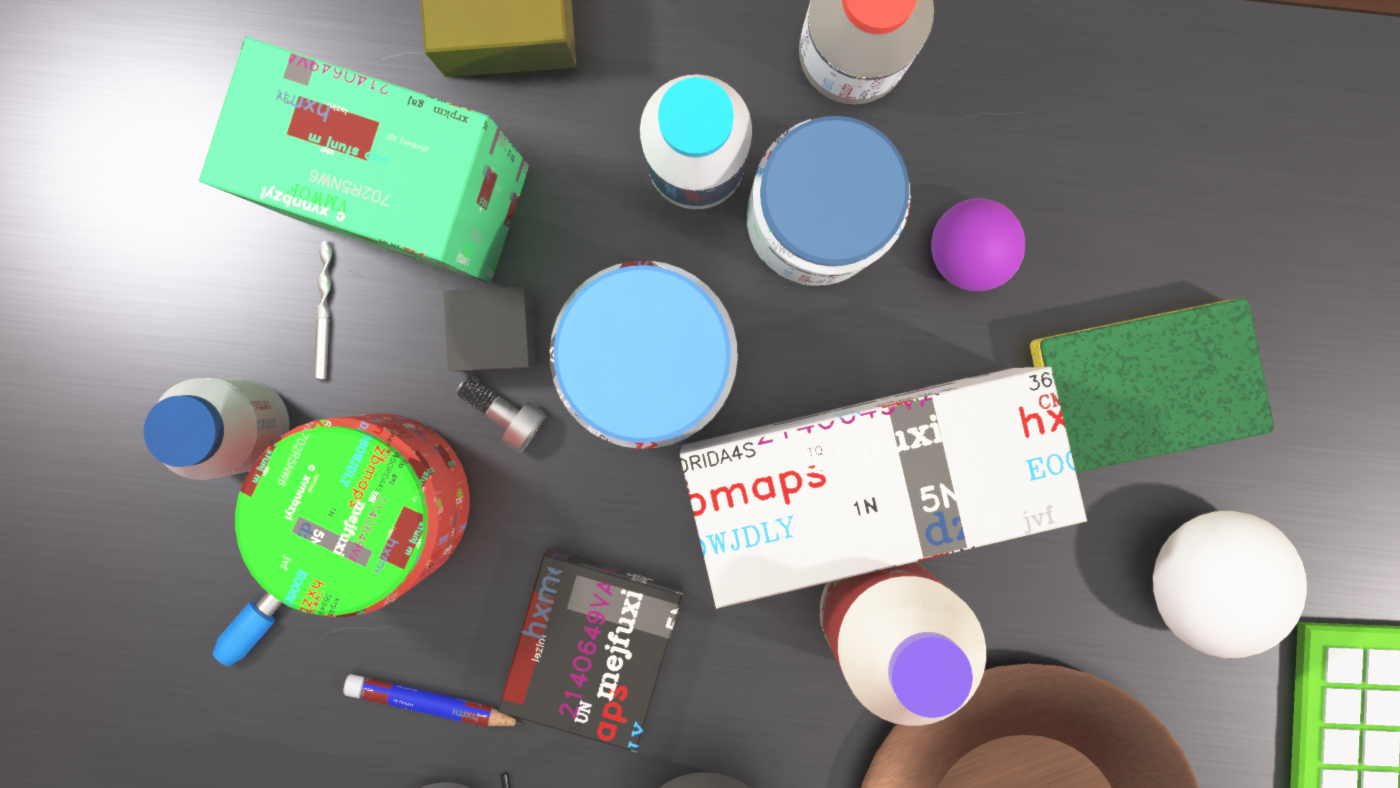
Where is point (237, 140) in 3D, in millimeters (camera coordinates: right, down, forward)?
(-177, -97, 639)

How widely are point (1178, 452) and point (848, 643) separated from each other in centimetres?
22.2

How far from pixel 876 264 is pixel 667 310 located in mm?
142

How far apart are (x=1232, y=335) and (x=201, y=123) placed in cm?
49.2

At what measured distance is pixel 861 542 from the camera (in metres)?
0.696

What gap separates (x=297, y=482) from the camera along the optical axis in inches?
26.52

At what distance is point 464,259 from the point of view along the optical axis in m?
0.692

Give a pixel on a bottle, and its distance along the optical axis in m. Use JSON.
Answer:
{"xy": [904, 643], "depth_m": 0.624}

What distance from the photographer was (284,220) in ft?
2.599

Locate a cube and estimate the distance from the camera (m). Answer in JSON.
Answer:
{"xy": [489, 328], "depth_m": 0.756}

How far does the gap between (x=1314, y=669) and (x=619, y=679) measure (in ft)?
1.066

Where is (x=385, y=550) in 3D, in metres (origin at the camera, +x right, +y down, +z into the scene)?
(-0.127, 0.063, 0.674)

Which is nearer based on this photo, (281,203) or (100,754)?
(281,203)

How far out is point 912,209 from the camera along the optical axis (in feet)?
2.598

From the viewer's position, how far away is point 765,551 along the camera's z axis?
0.696 metres

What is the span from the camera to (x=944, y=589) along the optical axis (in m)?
0.670

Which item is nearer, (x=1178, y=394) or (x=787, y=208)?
(x=787, y=208)

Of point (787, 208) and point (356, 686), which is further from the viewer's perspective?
point (356, 686)

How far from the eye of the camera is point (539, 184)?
2.598ft
